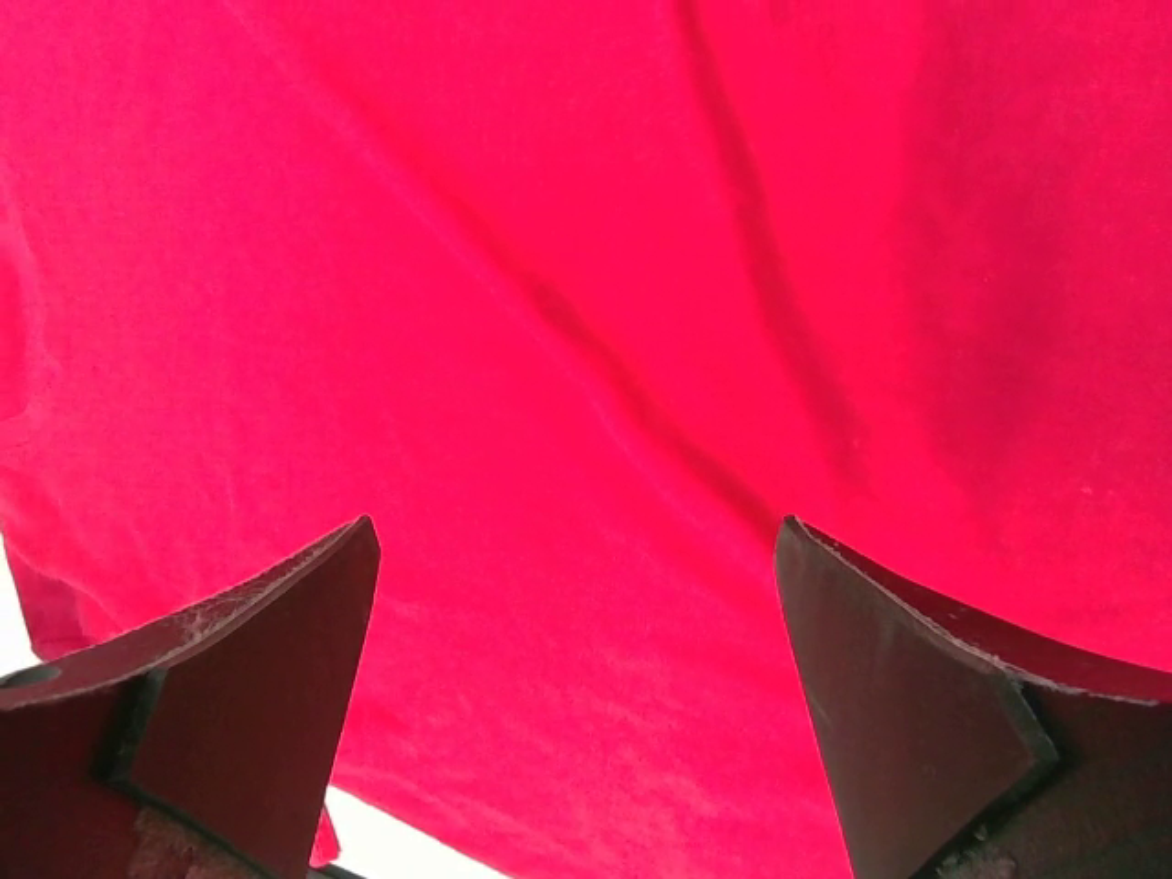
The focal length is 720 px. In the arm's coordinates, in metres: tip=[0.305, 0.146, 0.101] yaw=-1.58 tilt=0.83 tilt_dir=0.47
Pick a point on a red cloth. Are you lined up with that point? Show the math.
Red cloth: pixel (575, 292)
Spot straight below the gripper: (700, 468)
Offset right in the picture ~ -0.043 m
Offset up in the picture ~ 0.056 m
Picture right, in the arm's axes = (cos(yaw), sin(yaw)) = (cos(-1.58), sin(-1.58)) = (-0.009, -1.000)
Picture up, in the arm's axes = (-sin(yaw), cos(yaw)) = (1.000, -0.009)
Move = offset right * picture right + offset up * picture up = -0.043 * (-0.009, -1.000) + 0.056 * (1.000, -0.009) = (0.056, 0.042) m
Target = tip + move = (0.305, 0.146) + (0.056, 0.042) = (0.361, 0.188) m
Distance to move = sqrt(0.056**2 + 0.042**2) = 0.070 m
Lined up (within 0.02 m)? 0.070 >= 0.02, so no
